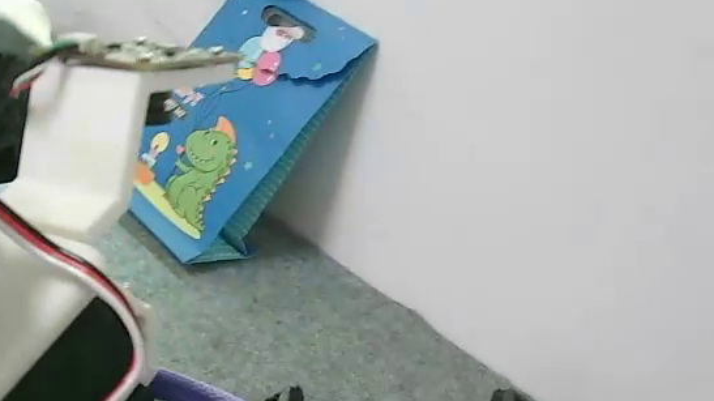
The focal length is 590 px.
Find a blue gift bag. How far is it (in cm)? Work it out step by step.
Position in the image: (244, 119)
Edge pixels: (160, 242), (310, 3)
Size in the image = sqrt((310 - 160)^2 + (242 - 3)^2) = 282 px
Real size ≈ 26.0 cm
Distance from the camera = focal length * real size / size in the image = 590 * 26.0 / 282 = 54.4 cm
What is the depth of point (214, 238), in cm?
55.2
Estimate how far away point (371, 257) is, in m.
0.570
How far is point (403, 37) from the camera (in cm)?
49.5
